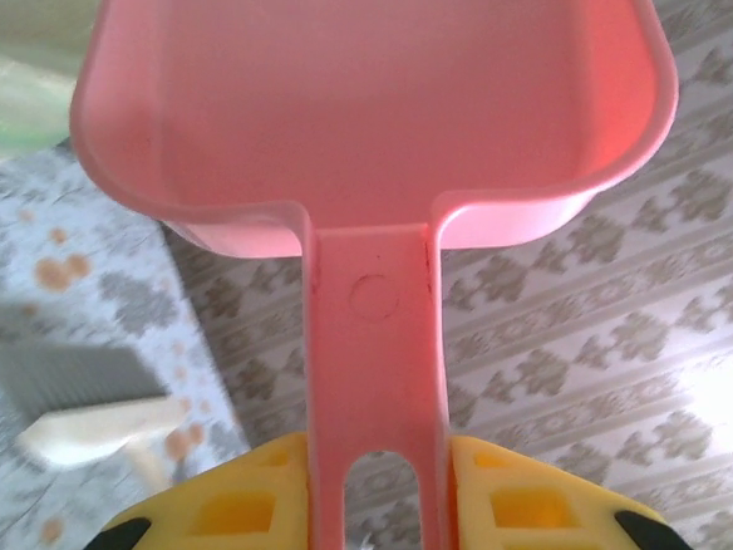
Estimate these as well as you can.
Measured from the camera, the farther of the spot at [418, 245] and the dustpan @ [368, 119] is the dustpan @ [368, 119].
The vector from the dustpan @ [368, 119] to the spot at [202, 256] has a length of 708 mm.
The estimated depth of the spot at [202, 256] from the camera is 791 mm.
The spot at [212, 344] sits 791 mm from the camera.
The distance between the lens and the spot at [585, 225] is 650 mm.
The depth of the spot at [177, 289] is 712 mm.
distance from the spot at [129, 64] to the spot at [177, 289] is roughly 627 mm
Of the spot at [129, 64] and the spot at [418, 296], the camera is closer to the spot at [418, 296].
